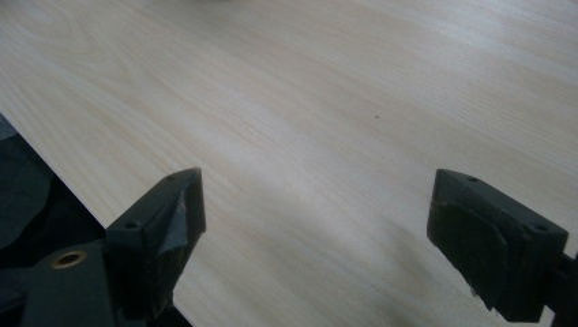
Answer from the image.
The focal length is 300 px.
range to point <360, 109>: 150mm
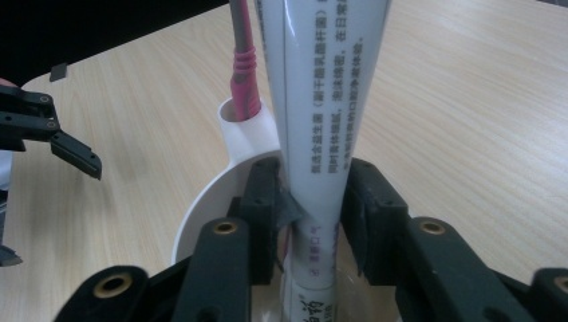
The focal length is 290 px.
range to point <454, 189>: 201mm
